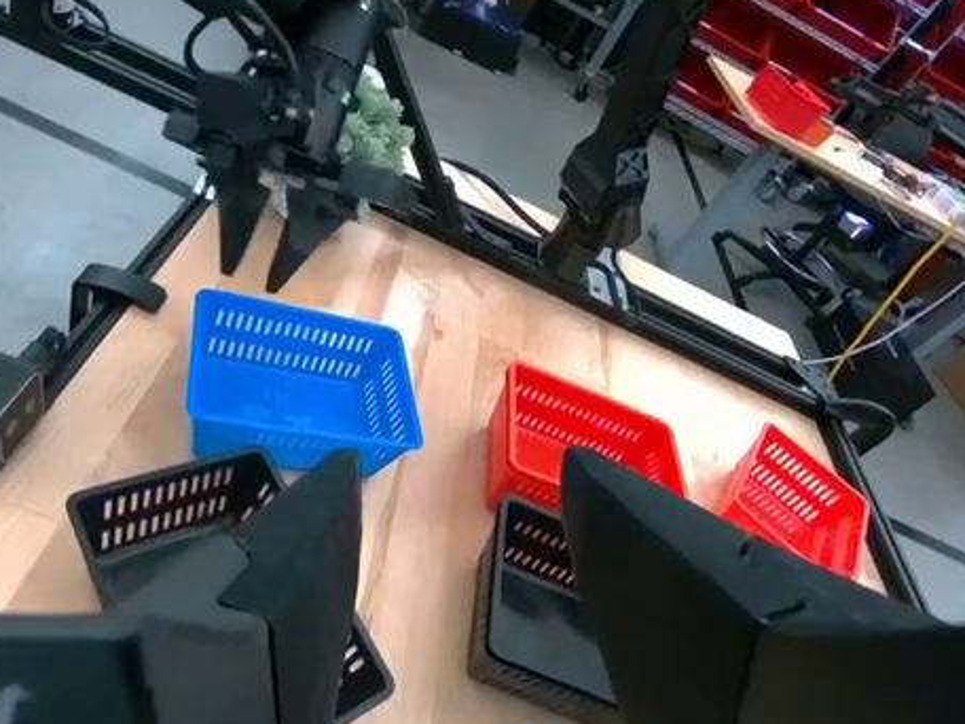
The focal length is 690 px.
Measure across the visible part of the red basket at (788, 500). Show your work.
Real size ~ 12.0 cm
Edge pixels: (736, 466), (865, 531)
Apparent size = sqrt((865 - 736)**2 + (531 - 466)**2) = 144 px
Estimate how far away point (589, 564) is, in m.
0.09
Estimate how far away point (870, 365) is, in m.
2.87
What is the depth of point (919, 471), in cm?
271.2
